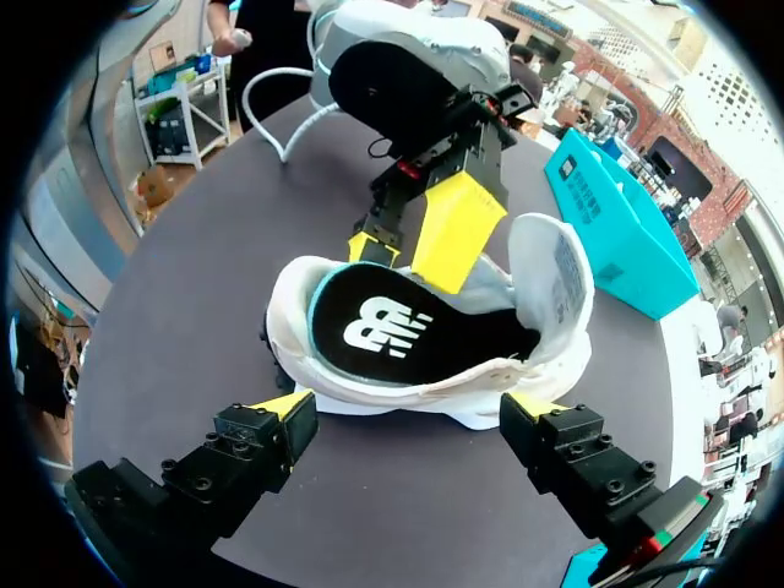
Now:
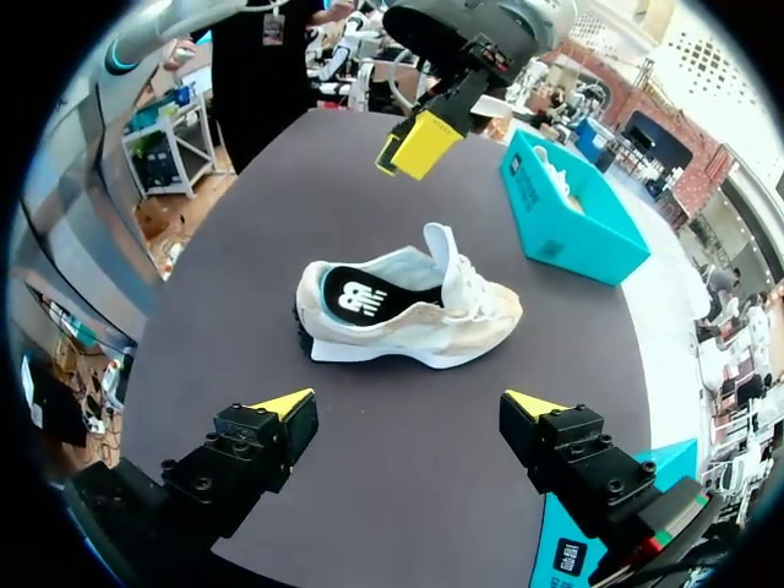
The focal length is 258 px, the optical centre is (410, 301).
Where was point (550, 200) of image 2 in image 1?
[617, 213]
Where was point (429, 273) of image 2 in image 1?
[489, 294]
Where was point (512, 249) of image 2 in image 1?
hidden
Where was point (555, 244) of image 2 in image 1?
[616, 268]
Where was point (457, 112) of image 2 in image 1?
moved
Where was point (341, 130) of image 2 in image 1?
hidden
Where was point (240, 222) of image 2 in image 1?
[225, 191]
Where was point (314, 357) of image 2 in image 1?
hidden
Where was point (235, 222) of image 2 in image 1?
[220, 190]
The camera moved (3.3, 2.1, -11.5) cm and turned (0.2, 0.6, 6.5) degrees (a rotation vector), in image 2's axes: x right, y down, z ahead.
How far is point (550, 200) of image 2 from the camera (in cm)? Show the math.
In image 1: (617, 213)
Lens distortion: too large to triangulate
Depth ≈ 38.9 cm
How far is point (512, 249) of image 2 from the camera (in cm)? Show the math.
In image 1: hidden, so can't triangulate
Depth ≈ 46.8 cm
